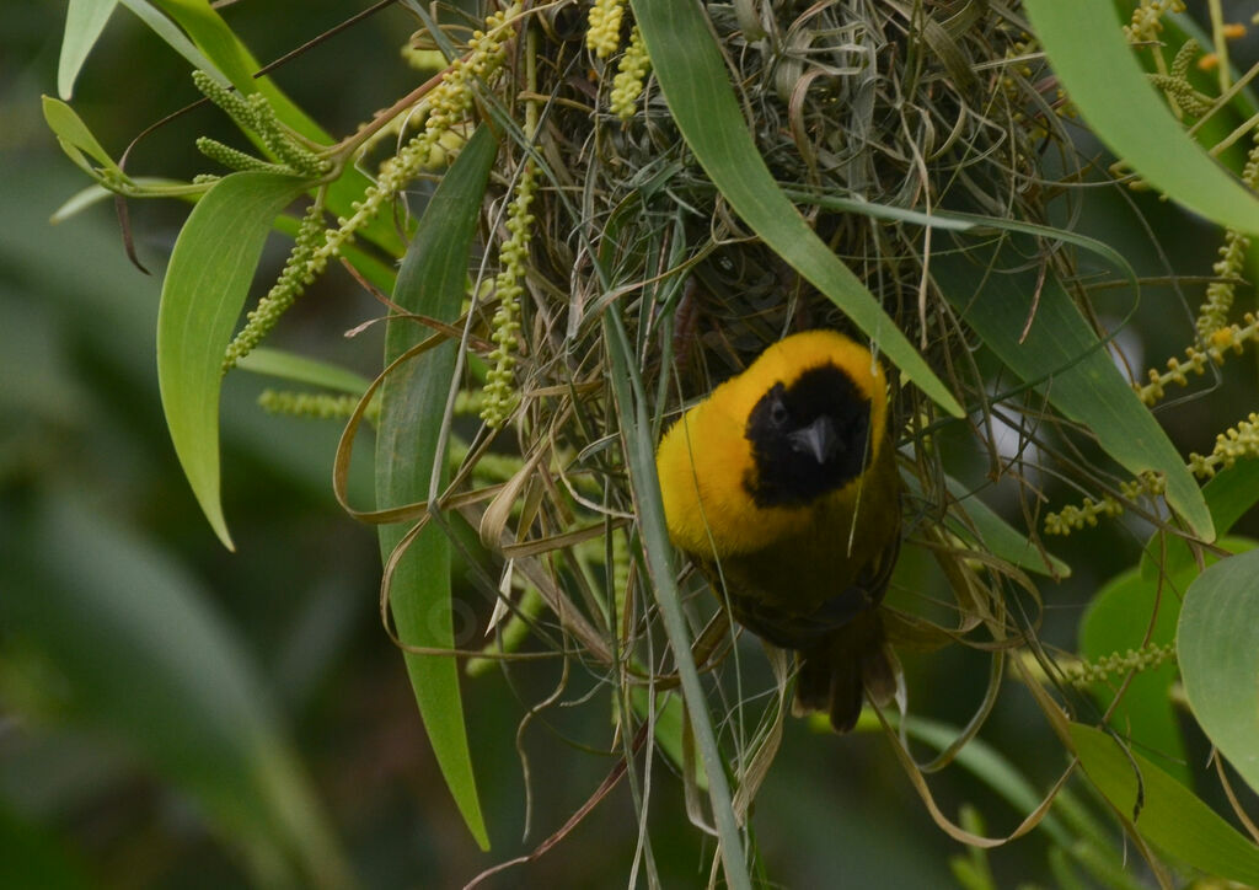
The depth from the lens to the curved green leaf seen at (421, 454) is seventeen inches.
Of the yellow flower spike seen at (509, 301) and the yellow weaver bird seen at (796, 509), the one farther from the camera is the yellow weaver bird.
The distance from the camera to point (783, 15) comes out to sixteen inches.
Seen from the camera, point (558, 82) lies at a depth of sixteen inches.
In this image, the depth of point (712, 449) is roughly eighteen inches.
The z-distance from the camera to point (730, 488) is eighteen inches.
